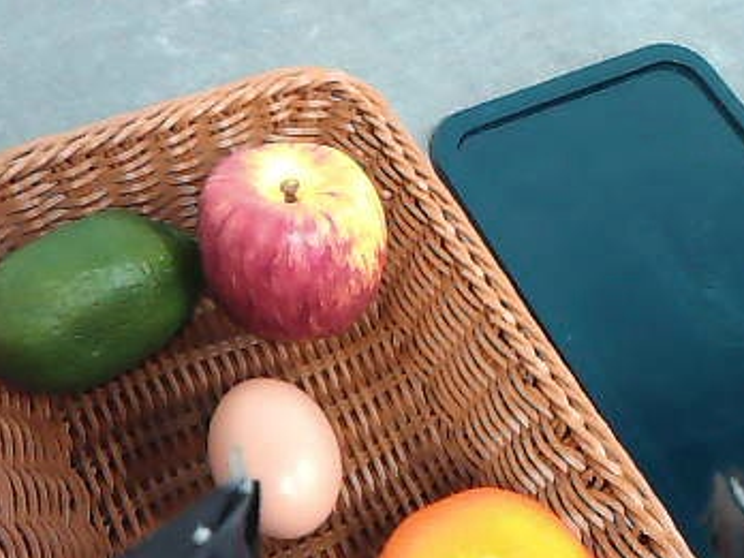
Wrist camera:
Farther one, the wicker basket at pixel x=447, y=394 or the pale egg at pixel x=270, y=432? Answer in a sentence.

I think the wicker basket.

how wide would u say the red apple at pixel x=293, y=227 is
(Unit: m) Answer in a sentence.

My estimate is 0.067 m.

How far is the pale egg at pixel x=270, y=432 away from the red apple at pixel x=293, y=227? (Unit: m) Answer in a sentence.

That's roughly 0.072 m.

